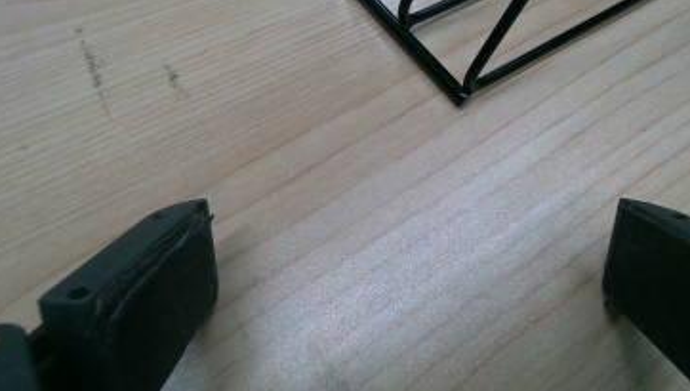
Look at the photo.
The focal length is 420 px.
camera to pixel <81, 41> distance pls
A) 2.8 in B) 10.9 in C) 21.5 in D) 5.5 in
D

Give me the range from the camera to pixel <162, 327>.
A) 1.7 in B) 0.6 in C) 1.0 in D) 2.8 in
D

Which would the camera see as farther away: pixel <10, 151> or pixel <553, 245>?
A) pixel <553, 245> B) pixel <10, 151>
B

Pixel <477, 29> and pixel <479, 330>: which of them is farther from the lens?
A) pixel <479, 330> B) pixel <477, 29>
B

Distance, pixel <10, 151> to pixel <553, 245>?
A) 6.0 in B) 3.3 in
A

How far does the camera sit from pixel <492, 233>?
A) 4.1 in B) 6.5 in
A

